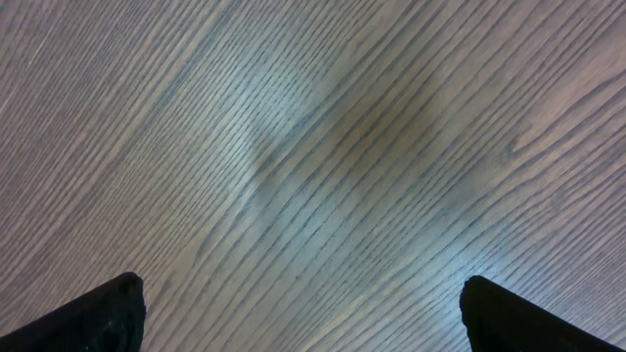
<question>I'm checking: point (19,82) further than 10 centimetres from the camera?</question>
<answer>yes</answer>
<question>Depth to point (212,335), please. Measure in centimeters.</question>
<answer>25.9 centimetres</answer>
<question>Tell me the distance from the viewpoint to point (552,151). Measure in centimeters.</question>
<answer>21.6 centimetres</answer>
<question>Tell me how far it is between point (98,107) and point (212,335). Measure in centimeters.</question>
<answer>19.8 centimetres</answer>
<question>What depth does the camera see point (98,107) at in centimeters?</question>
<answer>22.5 centimetres</answer>
